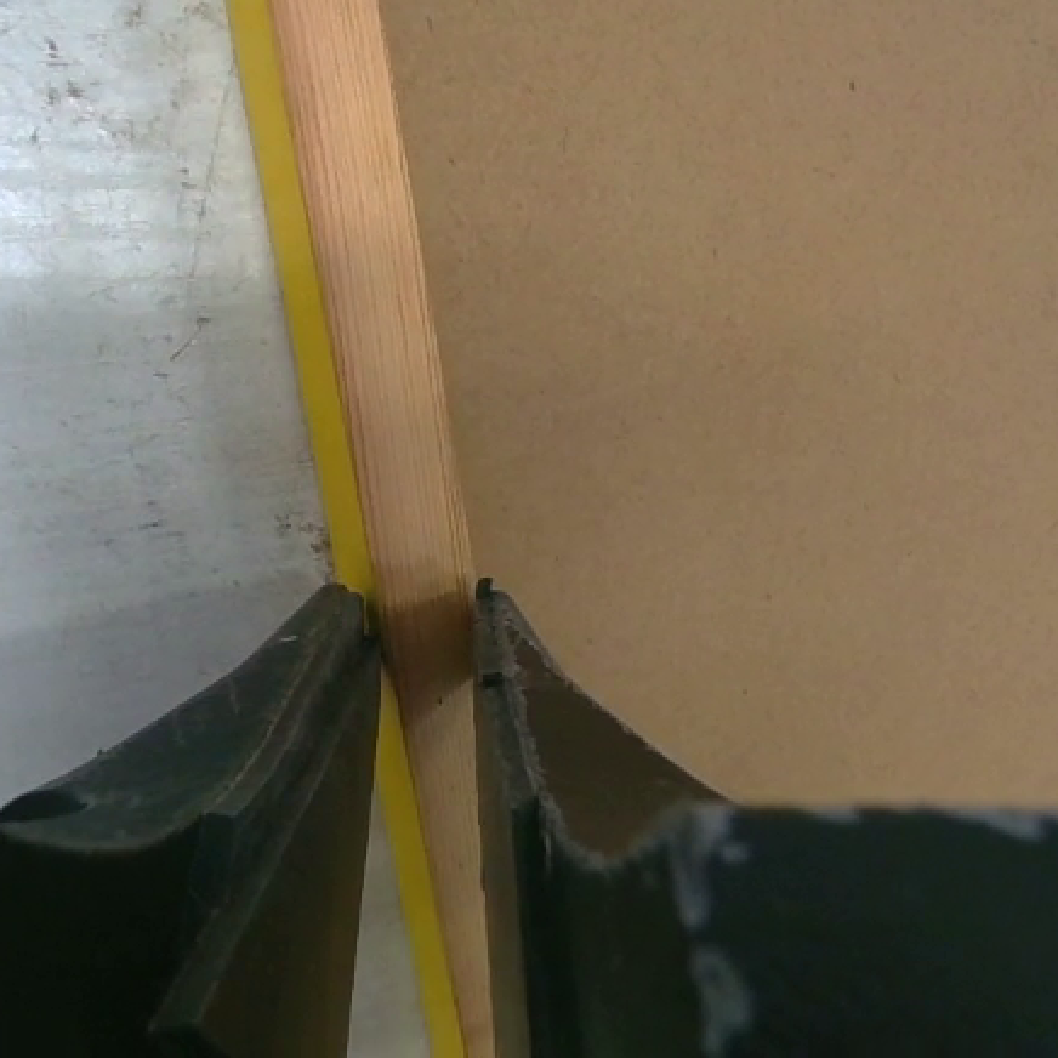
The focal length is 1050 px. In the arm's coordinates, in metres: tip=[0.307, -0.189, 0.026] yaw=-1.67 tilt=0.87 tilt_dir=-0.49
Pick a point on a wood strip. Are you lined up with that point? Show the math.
Wood strip: at (404, 389)
Spot straight below the gripper: (412, 605)
Error right in the picture ≈ -0.002 m
Error up in the picture ≈ 0.031 m
Picture right, in the arm's axes = (cos(yaw), sin(yaw)) = (cos(-1.67), sin(-1.67)) = (-0.099, -0.995)
Picture up, in the arm's axes = (-sin(yaw), cos(yaw)) = (0.995, -0.099)
Move = error right × picture right + error up × picture up = -0.002 × (-0.099, -0.995) + 0.031 × (0.995, -0.099) = (0.031, -0.001) m
New position = tip + move = (0.307, -0.189) + (0.031, -0.001) = (0.338, -0.190) m
Distance to move = √(0.031² + (-0.001)²) = 0.031 m
Lined up (within 0.02 m)? 0.031 ≥ 0.02, so no
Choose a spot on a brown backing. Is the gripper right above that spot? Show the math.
Brown backing: at (954, 197)
Spot straight below the gripper: (412, 605)
Error right in the picture ≈ 0.108 m
Error up in the picture ≈ 0.066 m
Picture right, in the arm's axes = (cos(yaw), sin(yaw)) = (cos(-1.67), sin(-1.67)) = (-0.099, -0.995)
Picture up, in the arm's axes = (-sin(yaw), cos(yaw)) = (0.995, -0.099)
Move = error right × picture right + error up × picture up = 0.108 × (-0.099, -0.995) + 0.066 × (0.995, -0.099) = (0.055, -0.114) m
New position = tip + move = (0.307, -0.189) + (0.055, -0.114) = (0.362, -0.303) m
Distance to move = √(0.055² + (-0.114)²) = 0.127 m
Lined up (within 0.02 m)? 0.127 ≥ 0.02, so no
